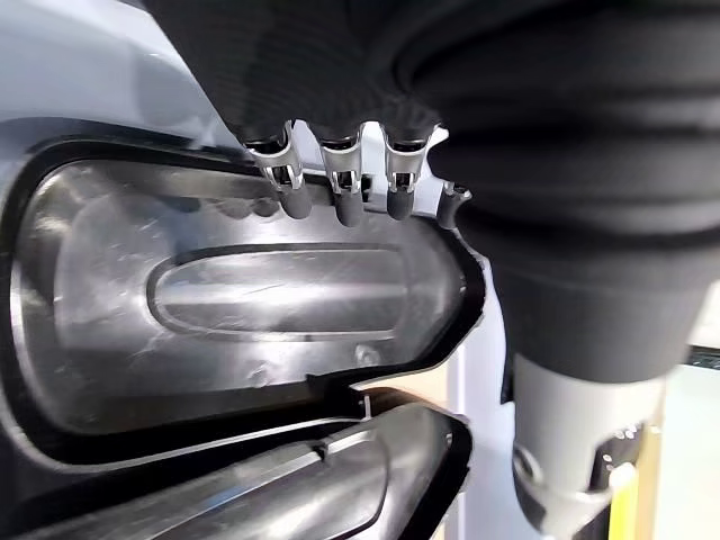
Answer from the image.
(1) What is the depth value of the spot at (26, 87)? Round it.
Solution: 16 centimeters
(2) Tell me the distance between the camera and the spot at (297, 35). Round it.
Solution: 6 centimeters
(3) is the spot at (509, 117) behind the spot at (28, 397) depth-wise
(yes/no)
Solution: No
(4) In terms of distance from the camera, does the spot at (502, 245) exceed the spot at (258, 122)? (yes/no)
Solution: No
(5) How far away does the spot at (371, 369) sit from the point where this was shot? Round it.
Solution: 28 centimeters
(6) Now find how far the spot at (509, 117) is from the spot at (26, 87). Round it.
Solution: 22 centimeters
